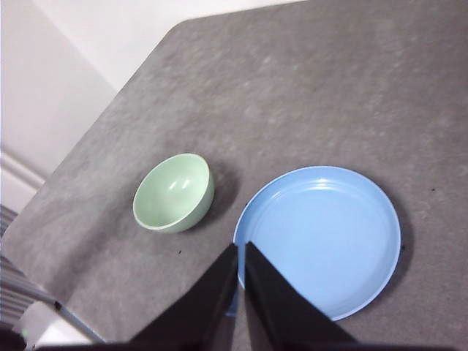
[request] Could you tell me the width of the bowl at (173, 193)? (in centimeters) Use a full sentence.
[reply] In reality, the bowl at (173, 193) is 13.8 centimetres wide.
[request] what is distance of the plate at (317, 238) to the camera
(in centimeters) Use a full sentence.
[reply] The distance from the camera to the plate at (317, 238) is 40.9 centimetres.
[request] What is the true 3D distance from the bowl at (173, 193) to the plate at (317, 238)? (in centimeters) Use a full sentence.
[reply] The distance from the bowl at (173, 193) to the plate at (317, 238) is 26.2 centimetres.
